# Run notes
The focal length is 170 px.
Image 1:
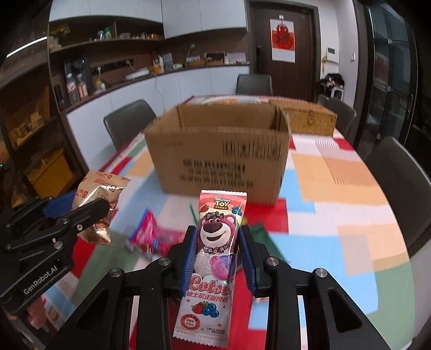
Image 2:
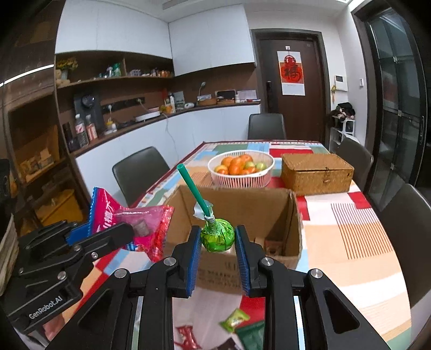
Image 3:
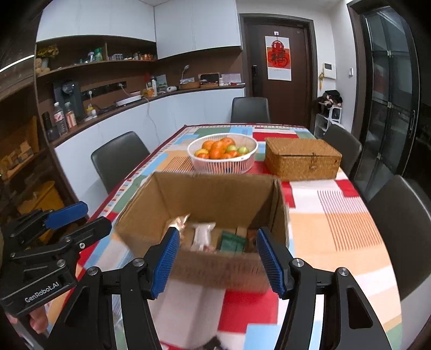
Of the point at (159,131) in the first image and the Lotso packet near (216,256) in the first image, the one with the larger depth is the point at (159,131) in the first image.
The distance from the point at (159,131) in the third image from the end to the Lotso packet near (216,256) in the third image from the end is 8.2 in.
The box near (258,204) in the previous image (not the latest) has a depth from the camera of 12.2 in.
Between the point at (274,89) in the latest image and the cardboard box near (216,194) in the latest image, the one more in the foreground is the cardboard box near (216,194) in the latest image.
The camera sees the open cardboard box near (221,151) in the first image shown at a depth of 9.4 in.
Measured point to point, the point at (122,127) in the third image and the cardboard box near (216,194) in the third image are 47.7 in apart.
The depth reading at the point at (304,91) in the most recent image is 72.1 in.
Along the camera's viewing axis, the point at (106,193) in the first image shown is 5.2 in out.
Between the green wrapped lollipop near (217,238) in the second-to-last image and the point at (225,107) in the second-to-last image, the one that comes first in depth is the green wrapped lollipop near (217,238) in the second-to-last image.
